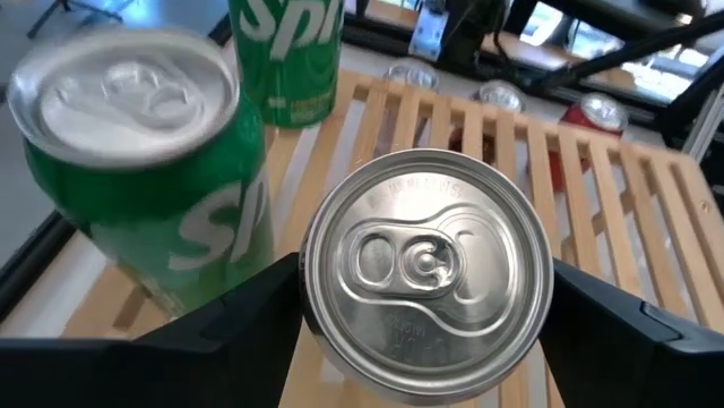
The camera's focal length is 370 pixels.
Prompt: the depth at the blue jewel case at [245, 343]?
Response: There isn't a blue jewel case in this view.

Prompt: Give a pixel on a silver-topped can, and its distance along the optical axis in mm.
Response: [424, 272], 84 mm

